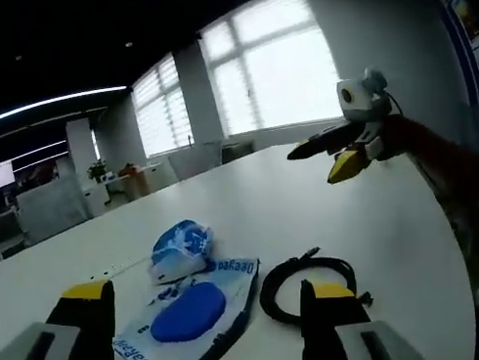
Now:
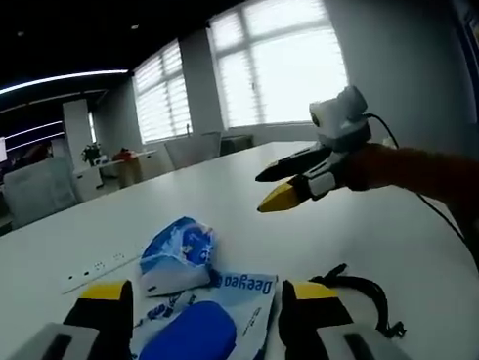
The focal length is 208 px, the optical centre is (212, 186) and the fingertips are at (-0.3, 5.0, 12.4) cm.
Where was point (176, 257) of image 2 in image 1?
[179, 250]
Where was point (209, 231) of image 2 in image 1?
[207, 230]
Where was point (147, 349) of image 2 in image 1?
[157, 320]
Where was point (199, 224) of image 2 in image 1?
[199, 225]
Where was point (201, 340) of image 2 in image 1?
[199, 309]
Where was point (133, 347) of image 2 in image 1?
[146, 321]
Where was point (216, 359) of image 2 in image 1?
[209, 321]
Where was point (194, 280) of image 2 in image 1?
[193, 267]
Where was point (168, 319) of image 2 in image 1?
[174, 298]
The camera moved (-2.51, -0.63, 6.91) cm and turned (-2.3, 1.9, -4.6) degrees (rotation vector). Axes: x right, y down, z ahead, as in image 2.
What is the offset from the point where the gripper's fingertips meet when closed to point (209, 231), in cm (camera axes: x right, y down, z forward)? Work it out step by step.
Match in image 1: (207, 230)
Lens distortion: small
With the camera's turn undone = (207, 230) rotated by (2.3, -1.9, 4.6) degrees = (197, 221)
Shift in x = 197 − 209 = -12 px
Pixels from centre = 197 − 212 = -15 px
Depth = (focal length × move right − pixels from centre × move ahead) / shift = (208 × (-2.51) − (-15) × 6.91) / (-12) = (-522.08 − (-103.65)) / (-12) = -418.43 / (-12) = 34.9 cm
Right of the camera = (x − centre x) × depth / focal length = (209 − 212) × 34.9 / 208 = -0.5 cm
Down from the camera = (y − centre y) × depth / focal length = (231 − 186) × 34.9 / 208 = 7.6 cm
From the fingertips = (right, down, depth) − fingertips = (-0.5, 7.6, 34.9) − (-0.3, 5.0, 12.4) = (-0.2, 2.6, 22.5) cm
Would the fingertips close on that exact spot? no
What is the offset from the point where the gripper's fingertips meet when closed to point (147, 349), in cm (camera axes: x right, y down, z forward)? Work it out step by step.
Match in image 1: (157, 320)
Lens distortion: too large to triangulate
Depth ≈ 14.7 cm
Right of the camera ≈ -6.3 cm
Down from the camera ≈ 15.7 cm
From the fingertips = (right, down, depth) − fingertips = (-6.3, 15.7, 14.7) − (-0.3, 5.0, 12.4) = (-6.0, 10.7, 2.3) cm
Would the fingertips close on that exact spot? no
